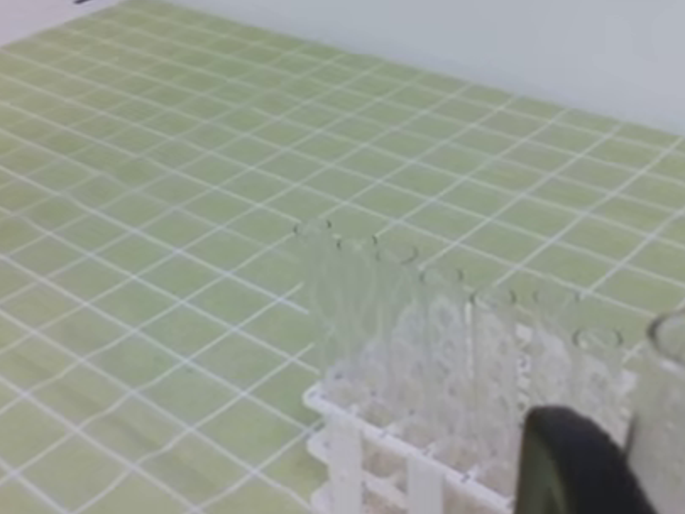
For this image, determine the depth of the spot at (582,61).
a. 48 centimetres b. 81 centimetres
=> b.
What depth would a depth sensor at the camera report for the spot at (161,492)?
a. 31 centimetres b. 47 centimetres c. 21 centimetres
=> b.
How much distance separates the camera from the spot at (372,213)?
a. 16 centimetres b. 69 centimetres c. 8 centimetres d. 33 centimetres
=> b.
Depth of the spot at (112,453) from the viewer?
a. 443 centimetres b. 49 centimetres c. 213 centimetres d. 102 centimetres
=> b.
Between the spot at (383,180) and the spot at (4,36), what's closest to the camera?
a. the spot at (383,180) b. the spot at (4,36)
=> a.
